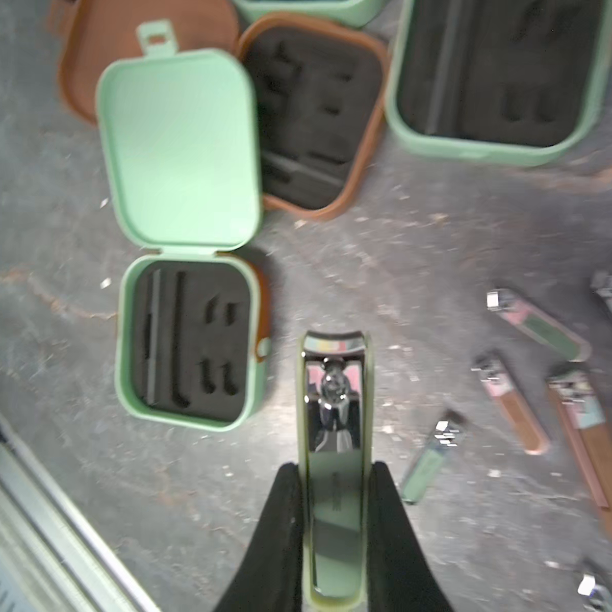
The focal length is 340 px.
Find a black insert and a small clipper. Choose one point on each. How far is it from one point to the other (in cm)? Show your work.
Black insert: at (499, 60), depth ≈ 19.8 cm
Small clipper: at (506, 302), depth ≈ 19.8 cm
Gap across the image ≈ 13.1 cm
Depth gap = 19.8 - 19.8 = 0.0 cm
Total distance = √(gap across the image² + depth gap²) = √(13.1² + 0.0²) = 13.1 cm
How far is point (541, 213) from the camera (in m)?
0.200
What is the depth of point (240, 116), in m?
0.209
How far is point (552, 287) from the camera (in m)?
0.197
